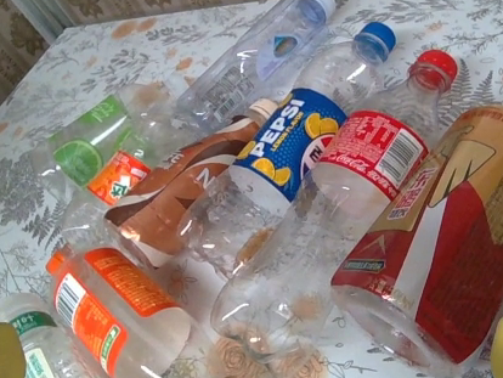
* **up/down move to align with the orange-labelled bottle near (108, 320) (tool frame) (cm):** down: 13
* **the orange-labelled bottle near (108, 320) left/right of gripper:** left
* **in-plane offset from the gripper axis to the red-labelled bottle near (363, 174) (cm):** right: 7; down: 5
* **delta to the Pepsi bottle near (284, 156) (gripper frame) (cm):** right: 2; down: 6; forward: 22
